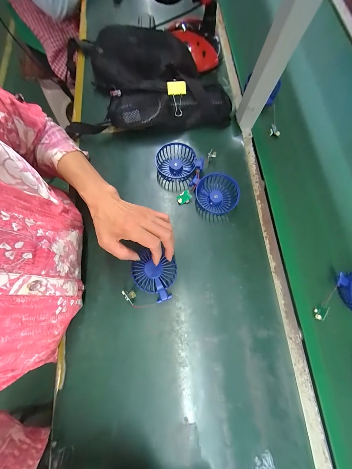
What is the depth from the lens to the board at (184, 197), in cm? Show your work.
Edges: (178, 203), (190, 193)
Real size across the line of sight ~ 3.6 cm
Size in the image = sqrt((190 - 178)**2 + (203 - 193)**2) = 16 px
Focal length ~ 180 px
Depth = focal length * real size / size in the image = 180 * 3.6 / 16 = 40.5 cm
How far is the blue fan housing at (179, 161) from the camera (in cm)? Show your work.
Edges: (155, 160), (203, 160)
Real size across the line of sight ~ 10.9 cm
Size in the image = 203 - 155 = 48 px
Depth = focal length * real size / size in the image = 180 * 10.9 / 48 = 40.9 cm
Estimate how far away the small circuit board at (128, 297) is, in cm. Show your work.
Edges: (132, 290), (132, 305)
Real size across the line of sight ~ 2.7 cm
Size in the image = 305 - 290 = 15 px
Depth = focal length * real size / size in the image = 180 * 2.7 / 15 = 32.4 cm
